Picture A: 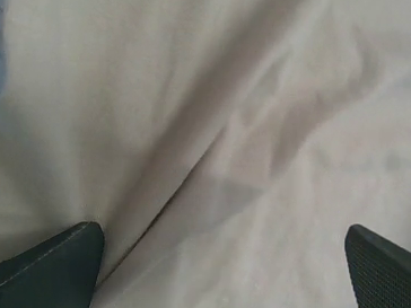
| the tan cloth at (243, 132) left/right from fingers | 1 centimetre right |
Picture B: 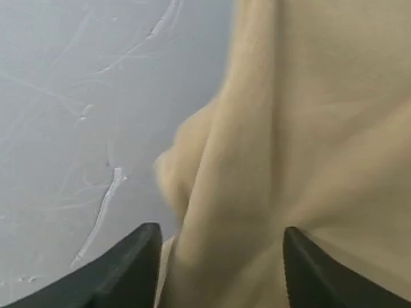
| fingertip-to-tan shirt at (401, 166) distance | 8 centimetres |
